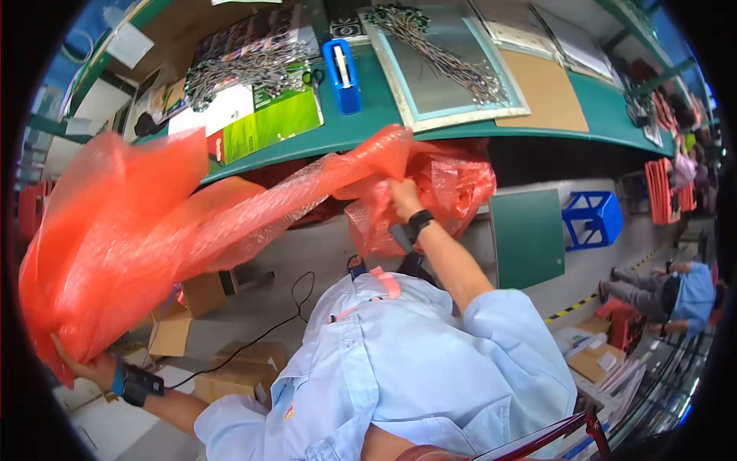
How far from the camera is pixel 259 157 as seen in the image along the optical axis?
57.4 cm

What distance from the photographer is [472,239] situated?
138.0 cm

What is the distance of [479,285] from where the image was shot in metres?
0.36

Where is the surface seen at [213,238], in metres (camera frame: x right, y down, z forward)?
(-0.208, 0.015, 0.250)

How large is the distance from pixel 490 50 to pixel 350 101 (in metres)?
0.52

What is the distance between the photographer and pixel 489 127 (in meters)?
0.57

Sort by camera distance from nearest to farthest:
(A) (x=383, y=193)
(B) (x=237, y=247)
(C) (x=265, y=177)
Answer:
(B) (x=237, y=247), (A) (x=383, y=193), (C) (x=265, y=177)

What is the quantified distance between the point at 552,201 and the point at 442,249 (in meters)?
0.81

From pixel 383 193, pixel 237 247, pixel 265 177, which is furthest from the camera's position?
pixel 265 177

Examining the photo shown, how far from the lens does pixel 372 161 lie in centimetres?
47.3

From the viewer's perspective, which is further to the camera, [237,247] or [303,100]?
[303,100]

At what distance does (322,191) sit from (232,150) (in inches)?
15.40

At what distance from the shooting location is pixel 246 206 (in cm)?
28.8

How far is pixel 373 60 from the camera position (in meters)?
0.58

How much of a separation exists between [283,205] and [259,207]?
0.04 metres

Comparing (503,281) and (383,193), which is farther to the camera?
(503,281)

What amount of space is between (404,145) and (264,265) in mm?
1085

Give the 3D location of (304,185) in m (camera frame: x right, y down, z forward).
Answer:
(-0.112, -0.066, 0.354)

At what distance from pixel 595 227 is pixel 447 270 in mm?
1756

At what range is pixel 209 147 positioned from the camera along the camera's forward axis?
22.15 inches

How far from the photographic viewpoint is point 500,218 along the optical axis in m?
0.83

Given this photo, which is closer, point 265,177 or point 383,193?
point 383,193

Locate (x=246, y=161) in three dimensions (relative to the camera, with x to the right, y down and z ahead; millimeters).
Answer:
(-362, -182, 569)
